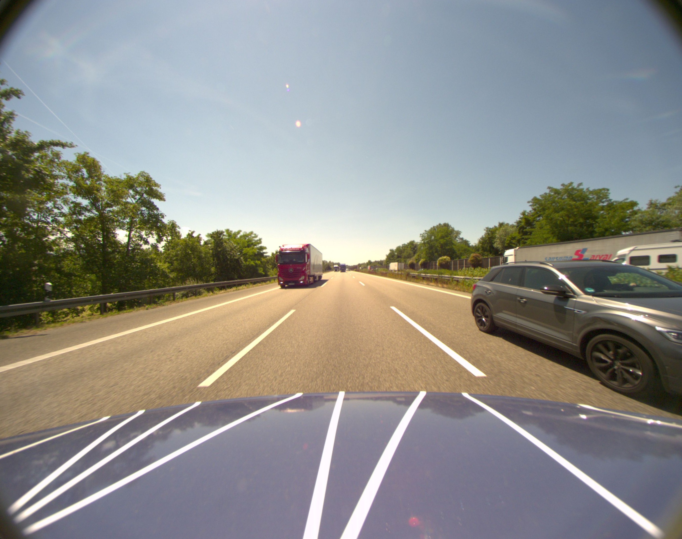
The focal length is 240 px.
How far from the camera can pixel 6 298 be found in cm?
871

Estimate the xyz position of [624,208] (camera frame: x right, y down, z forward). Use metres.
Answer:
(35.79, -8.06, 30.40)

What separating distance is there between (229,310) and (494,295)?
32.1 ft

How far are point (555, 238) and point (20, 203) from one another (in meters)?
46.6

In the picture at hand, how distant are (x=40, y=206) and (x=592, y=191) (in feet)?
179

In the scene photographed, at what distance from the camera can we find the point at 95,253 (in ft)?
44.8

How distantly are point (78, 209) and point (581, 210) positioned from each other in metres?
48.1

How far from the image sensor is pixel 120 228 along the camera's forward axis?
48.3ft

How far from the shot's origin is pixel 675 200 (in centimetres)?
2526

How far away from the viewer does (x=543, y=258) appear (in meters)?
24.5

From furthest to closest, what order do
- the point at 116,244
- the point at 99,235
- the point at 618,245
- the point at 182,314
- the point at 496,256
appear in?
the point at 496,256
the point at 618,245
the point at 116,244
the point at 99,235
the point at 182,314

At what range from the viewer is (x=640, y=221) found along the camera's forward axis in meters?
26.4

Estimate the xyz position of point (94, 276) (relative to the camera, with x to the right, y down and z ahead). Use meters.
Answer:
(-13.05, 0.24, 12.63)

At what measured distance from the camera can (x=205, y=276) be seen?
21.4m

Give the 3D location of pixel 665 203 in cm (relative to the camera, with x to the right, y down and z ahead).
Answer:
(3760, -803, 2786)

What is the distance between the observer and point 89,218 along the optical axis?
1291cm

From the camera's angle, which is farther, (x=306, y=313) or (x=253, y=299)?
(x=253, y=299)

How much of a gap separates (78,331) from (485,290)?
11.8 metres

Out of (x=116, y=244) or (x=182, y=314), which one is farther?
(x=116, y=244)

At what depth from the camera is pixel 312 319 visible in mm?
7917

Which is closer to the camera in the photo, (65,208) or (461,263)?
(65,208)

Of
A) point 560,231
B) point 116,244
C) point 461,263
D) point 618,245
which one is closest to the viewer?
point 116,244

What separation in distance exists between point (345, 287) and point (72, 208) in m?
17.6
